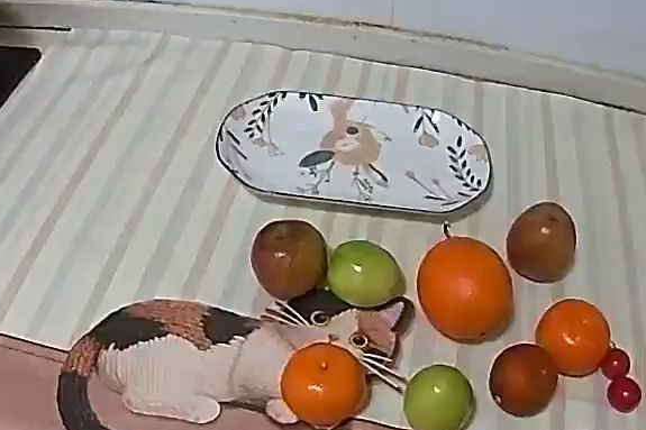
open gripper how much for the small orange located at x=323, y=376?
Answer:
Probably around 6.3 cm.
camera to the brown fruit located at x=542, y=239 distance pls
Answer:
It's 56.8 cm away.
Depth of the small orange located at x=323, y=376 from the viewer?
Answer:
That's 49.1 cm.
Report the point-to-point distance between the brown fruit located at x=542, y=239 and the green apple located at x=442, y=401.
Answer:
About 18.9 cm.
